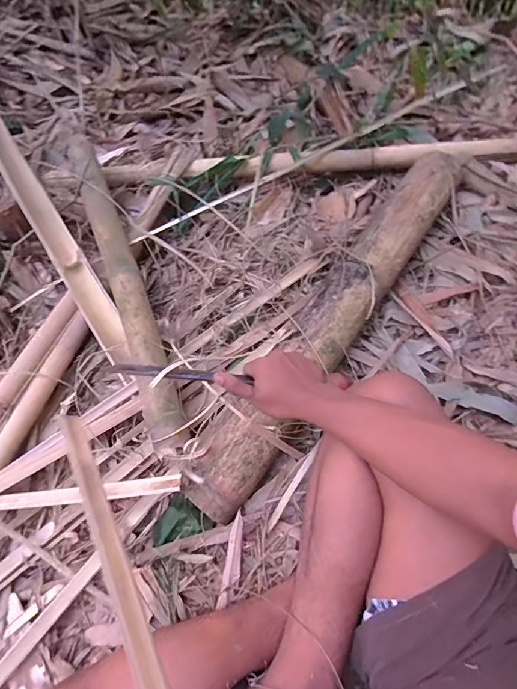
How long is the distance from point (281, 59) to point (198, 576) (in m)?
1.565

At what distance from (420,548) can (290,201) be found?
81.8 cm

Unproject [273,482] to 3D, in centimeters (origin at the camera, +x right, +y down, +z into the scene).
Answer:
(2.6, 23.2, 65.7)

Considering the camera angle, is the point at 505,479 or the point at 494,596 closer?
the point at 505,479

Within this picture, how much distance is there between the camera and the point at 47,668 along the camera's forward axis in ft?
1.846

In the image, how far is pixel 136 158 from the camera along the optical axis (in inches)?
42.74

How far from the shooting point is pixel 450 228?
0.850m

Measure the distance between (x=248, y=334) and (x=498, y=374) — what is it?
0.458 metres

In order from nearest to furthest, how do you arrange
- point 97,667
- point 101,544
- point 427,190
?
point 101,544, point 97,667, point 427,190

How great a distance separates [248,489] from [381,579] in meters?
0.247

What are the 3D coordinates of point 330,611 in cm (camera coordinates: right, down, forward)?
(8.3, 30.5, 44.5)

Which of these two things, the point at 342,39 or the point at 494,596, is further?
the point at 342,39

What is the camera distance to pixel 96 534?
38.9 centimetres

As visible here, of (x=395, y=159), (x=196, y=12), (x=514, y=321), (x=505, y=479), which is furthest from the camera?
(x=196, y=12)

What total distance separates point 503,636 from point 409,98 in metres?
1.286

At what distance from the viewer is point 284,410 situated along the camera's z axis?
48.9cm

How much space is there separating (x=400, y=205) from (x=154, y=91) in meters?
0.894

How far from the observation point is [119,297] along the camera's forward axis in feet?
2.563

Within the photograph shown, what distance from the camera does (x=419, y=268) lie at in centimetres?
84.7

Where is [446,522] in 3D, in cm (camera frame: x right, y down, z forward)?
(19.4, 18.2, 40.1)

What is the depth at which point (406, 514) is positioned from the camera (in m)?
0.425

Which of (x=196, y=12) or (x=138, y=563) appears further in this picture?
(x=196, y=12)

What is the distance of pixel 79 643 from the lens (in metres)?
0.596
